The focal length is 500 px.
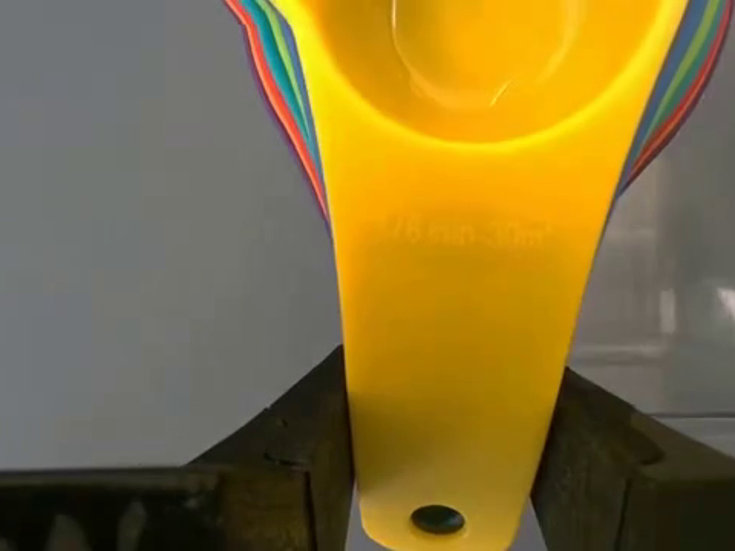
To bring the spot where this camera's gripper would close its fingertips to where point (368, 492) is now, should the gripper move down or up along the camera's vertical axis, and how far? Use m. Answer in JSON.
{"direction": "down", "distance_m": 0.020}

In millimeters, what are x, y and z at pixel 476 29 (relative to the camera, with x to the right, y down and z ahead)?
(14, -31, 62)

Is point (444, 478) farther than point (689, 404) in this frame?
No

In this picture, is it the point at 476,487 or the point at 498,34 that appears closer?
the point at 498,34

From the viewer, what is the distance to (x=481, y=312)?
71 mm

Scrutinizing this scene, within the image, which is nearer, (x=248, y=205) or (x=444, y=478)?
(x=444, y=478)

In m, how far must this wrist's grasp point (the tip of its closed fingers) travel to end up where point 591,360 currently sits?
0.18

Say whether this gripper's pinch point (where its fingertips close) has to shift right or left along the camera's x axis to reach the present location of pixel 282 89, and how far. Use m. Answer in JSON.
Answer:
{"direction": "left", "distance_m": 0.028}

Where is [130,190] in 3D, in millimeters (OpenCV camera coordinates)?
(-112, -41, 241)

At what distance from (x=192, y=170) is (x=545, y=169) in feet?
0.71

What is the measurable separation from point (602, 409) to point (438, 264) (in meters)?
0.03

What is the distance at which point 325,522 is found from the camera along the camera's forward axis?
69 millimetres

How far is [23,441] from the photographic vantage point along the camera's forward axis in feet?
0.75

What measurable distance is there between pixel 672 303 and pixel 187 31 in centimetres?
29.0

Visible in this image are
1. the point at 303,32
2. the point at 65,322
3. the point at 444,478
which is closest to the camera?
the point at 303,32

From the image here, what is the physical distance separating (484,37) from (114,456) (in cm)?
24.3

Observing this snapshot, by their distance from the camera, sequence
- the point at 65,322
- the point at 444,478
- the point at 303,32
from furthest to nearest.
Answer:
the point at 65,322
the point at 444,478
the point at 303,32

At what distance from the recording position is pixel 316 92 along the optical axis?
0.06 m

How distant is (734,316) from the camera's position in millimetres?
264

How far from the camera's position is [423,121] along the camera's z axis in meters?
0.06

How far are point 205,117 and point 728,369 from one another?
0.31m

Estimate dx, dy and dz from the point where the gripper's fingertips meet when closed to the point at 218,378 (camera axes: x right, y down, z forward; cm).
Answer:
(-8.6, 2.9, 13.0)

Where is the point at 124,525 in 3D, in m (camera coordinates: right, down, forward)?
(-0.018, 0.018, 0.037)

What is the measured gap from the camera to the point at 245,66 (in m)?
0.25

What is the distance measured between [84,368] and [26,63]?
0.482ft

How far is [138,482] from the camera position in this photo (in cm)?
3.6

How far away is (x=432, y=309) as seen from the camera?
0.07 metres
